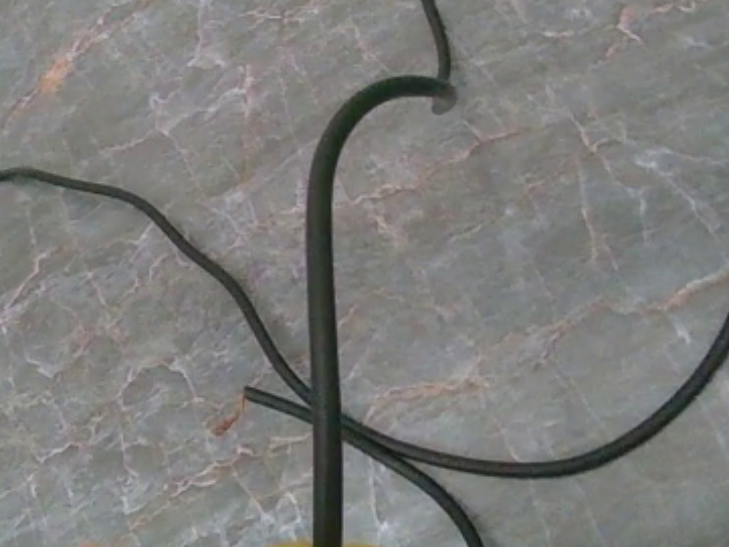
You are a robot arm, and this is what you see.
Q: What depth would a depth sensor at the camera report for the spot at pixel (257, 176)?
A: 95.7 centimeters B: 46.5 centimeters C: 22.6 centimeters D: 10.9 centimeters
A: C
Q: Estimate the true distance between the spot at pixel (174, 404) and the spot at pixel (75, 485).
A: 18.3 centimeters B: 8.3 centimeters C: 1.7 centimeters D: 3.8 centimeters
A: D
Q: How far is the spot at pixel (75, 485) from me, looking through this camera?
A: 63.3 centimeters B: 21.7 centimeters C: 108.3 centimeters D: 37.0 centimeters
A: B
